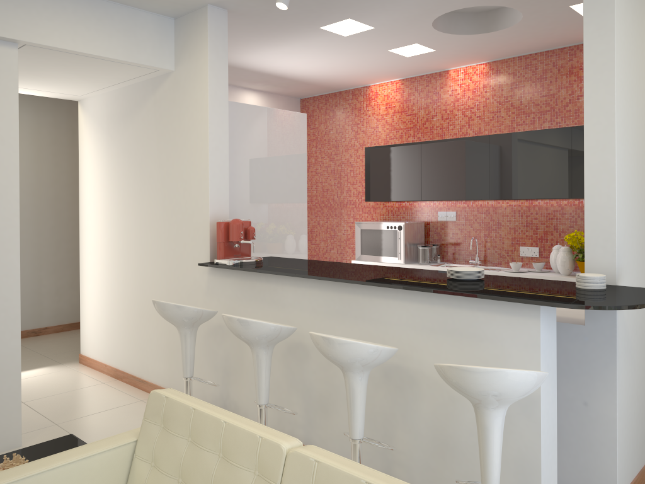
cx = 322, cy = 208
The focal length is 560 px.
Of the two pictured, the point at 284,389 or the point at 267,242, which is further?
the point at 267,242

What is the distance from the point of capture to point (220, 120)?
4361 mm

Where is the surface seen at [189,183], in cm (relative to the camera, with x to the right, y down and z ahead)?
(-107, -20, 447)

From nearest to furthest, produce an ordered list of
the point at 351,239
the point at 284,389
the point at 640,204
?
the point at 640,204 < the point at 284,389 < the point at 351,239

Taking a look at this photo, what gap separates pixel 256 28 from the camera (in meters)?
4.89

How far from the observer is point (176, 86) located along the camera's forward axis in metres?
4.58

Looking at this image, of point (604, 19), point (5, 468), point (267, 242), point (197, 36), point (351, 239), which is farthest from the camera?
point (351, 239)

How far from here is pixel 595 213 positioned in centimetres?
297

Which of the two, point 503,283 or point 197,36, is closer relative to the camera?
point 503,283

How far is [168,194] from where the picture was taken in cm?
468

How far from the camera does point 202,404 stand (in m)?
2.01

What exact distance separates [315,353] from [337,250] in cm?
406

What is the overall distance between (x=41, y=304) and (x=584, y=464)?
6549 millimetres

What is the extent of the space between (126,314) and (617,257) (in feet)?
13.6

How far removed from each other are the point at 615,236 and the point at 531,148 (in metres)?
2.61

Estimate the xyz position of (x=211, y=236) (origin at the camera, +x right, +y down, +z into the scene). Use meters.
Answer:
(-0.85, 0.21, 4.30)

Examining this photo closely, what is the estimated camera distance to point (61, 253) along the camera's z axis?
24.2 ft

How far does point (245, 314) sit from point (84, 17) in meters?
2.45

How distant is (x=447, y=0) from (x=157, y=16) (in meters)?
2.30

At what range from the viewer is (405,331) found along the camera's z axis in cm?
305

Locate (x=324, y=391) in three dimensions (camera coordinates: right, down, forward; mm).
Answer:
(14, 1135, 3467)

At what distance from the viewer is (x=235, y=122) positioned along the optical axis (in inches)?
185

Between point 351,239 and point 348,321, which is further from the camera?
point 351,239
